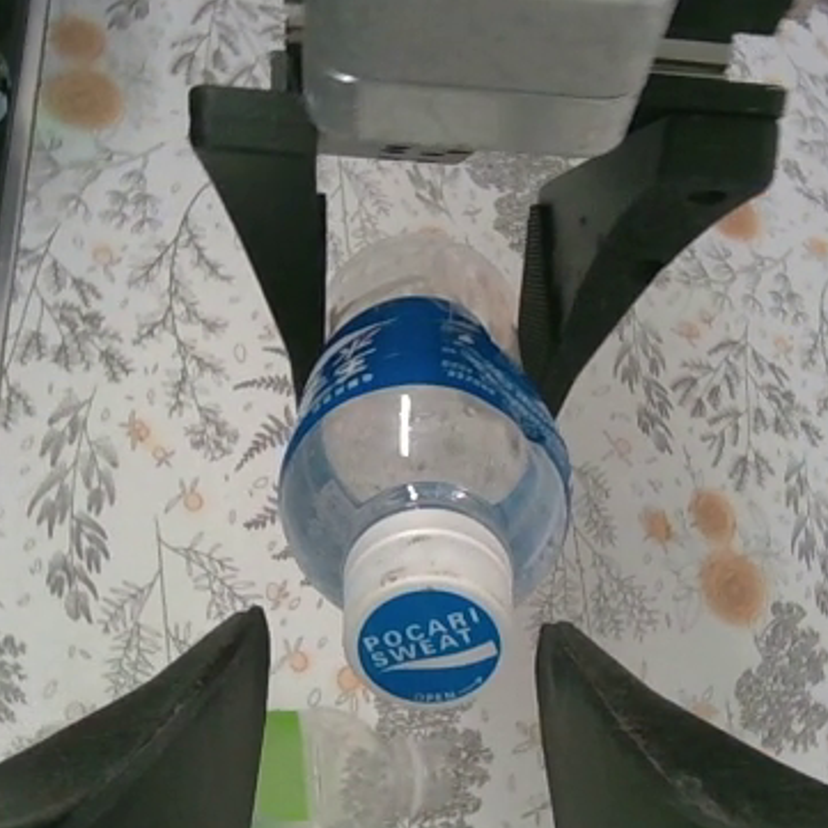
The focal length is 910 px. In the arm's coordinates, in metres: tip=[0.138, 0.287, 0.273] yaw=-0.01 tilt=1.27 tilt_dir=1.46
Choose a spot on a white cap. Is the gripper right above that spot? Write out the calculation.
White cap: pixel (425, 579)
Spot straight below the gripper: (402, 639)
Offset right in the image ≈ 0.002 m
Offset up in the image ≈ 0.008 m
Image right, in the arm's axes = (cos(yaw), sin(yaw)) = (cos(-0.01), sin(-0.01)) = (1.000, -0.010)
Image up, in the arm's axes = (-sin(yaw), cos(yaw)) = (0.010, 1.000)
Move = offset right × image right + offset up × image up = 0.002 × (1.000, -0.010) + 0.008 × (0.010, 1.000) = (0.002, 0.008) m
Target = tip + move = (0.138, 0.287) + (0.002, 0.008) = (0.140, 0.295) m
Distance to move = √(0.002² + 0.008²) = 0.008 m
Lined up (within 0.02 m)? 0.008 < 0.02, so yes
